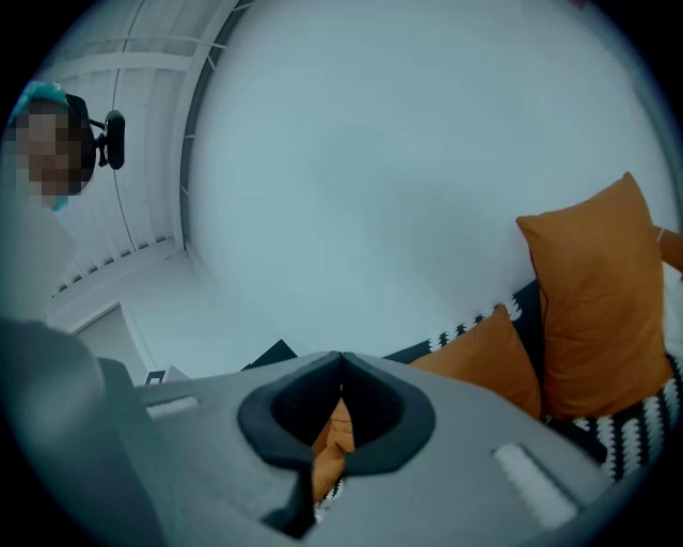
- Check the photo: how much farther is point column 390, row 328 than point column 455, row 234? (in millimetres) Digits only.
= 229
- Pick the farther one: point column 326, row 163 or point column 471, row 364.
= point column 326, row 163
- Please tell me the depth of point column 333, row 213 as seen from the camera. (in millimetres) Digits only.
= 541
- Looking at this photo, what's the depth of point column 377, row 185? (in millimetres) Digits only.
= 434
